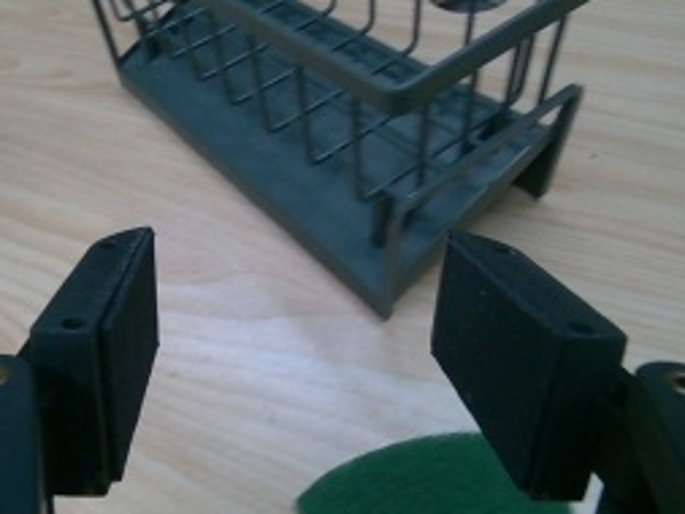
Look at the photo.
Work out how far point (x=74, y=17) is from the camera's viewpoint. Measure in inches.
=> 15.8
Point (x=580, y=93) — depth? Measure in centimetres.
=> 23.7
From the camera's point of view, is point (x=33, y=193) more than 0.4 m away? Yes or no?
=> No.
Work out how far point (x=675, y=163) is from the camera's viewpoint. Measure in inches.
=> 10.9
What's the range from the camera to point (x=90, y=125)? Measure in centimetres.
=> 31.9
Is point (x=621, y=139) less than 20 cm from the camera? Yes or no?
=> No.
